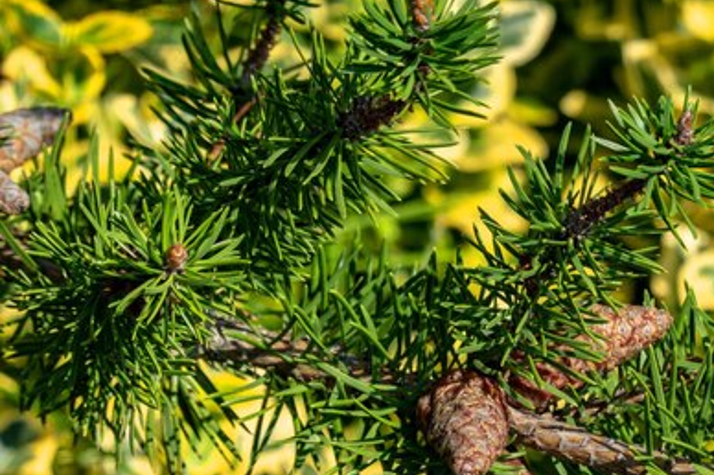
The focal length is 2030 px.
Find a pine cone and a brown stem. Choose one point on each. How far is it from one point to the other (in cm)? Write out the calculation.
Pine cone: at (606, 343), depth ≈ 55.4 cm
Brown stem: at (600, 450), depth ≈ 55.0 cm
Difference in the image plane ≈ 2.9 cm
Depth difference = 55.4 − 55.0 = 0.4 cm
Straight-line distance = √(difference in the image plane² + depth difference²) = √(2.9² + 0.4²) = 2.9 cm
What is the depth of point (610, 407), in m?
0.57
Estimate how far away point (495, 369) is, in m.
0.56
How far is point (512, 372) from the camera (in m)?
0.56
